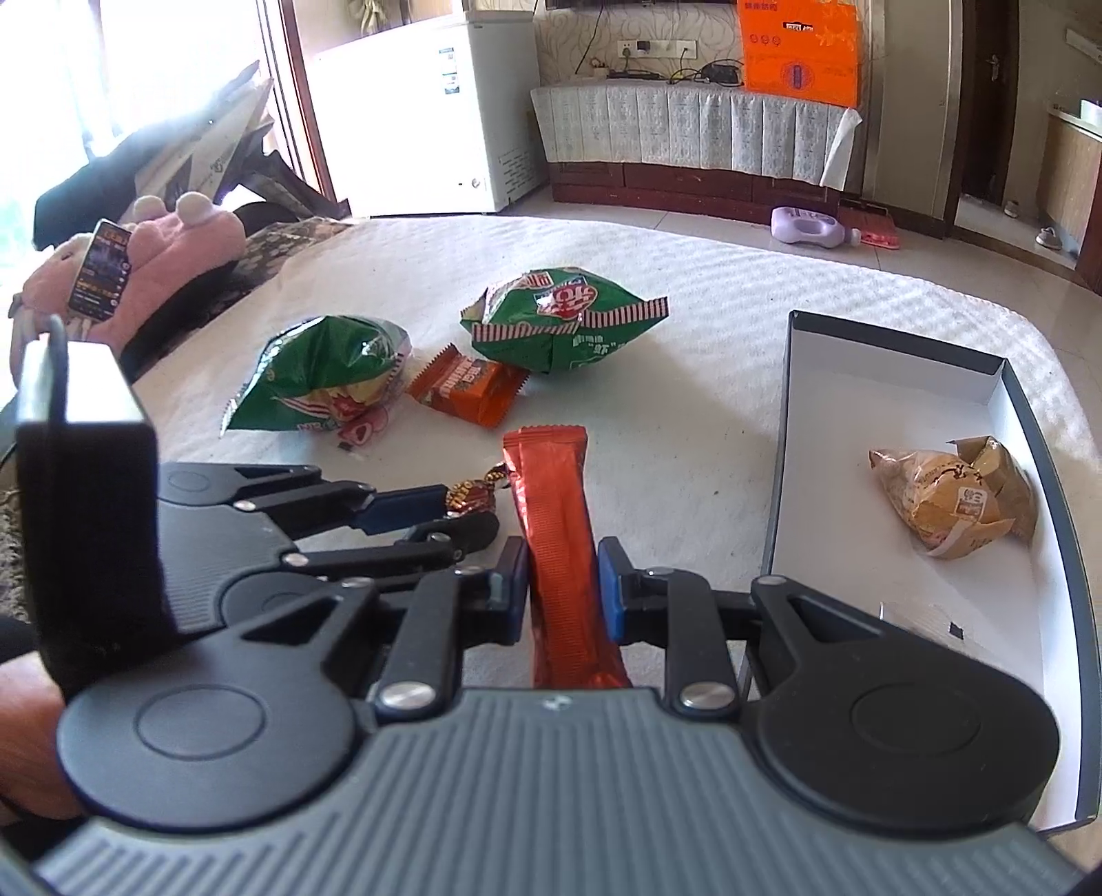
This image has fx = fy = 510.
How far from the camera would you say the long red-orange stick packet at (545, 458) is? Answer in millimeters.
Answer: It's 159 millimeters away.
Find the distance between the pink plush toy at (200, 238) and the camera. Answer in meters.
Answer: Close to 0.530 meters.
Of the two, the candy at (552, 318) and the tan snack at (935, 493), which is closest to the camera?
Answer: The closer one is the tan snack.
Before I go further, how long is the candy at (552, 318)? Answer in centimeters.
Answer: Probably 11.7 centimeters.
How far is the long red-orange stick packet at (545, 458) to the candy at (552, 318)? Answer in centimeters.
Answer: approx 14.9 centimeters
